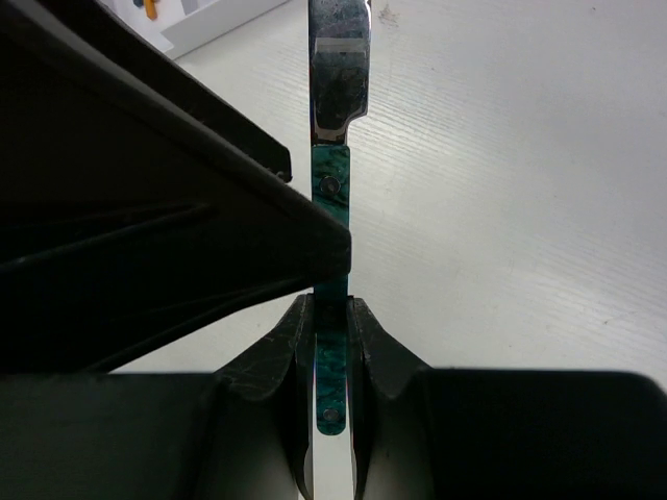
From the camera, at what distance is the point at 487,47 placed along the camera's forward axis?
29.3cm

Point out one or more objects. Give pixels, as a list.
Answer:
- teal handle (331, 203)

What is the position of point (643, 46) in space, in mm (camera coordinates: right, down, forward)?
(206, -133, 267)

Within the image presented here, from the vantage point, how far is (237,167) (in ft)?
0.24

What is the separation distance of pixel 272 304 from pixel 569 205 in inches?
9.11

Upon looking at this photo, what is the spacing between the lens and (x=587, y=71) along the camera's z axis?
275 millimetres

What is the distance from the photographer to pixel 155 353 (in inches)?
14.48

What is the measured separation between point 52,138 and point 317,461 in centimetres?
32.6

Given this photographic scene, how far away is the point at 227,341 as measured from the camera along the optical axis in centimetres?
34.8

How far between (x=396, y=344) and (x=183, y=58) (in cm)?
35.6

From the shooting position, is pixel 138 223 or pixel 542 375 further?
pixel 138 223

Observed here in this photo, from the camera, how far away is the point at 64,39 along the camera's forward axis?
54 millimetres

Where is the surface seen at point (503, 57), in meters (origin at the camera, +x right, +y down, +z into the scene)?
(0.124, -0.136, 0.290)

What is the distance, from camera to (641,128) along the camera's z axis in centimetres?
26.7

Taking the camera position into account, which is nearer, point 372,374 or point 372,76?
point 372,374

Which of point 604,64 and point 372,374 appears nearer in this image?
point 372,374

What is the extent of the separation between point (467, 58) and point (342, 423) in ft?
0.87

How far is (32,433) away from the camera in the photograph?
0.03 meters
